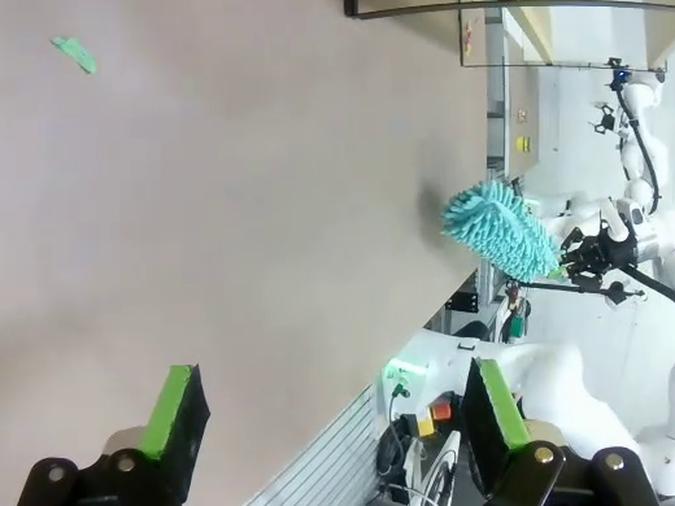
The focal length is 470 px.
* **the spot at pixel 547,356 depth (inches):** 32.3
* **closer to camera (the spot at pixel 65,164 vs the duster at 504,230):** spot at pixel 65,164
* **the spot at pixel 123,254 distance to camera (inches):** 9.6
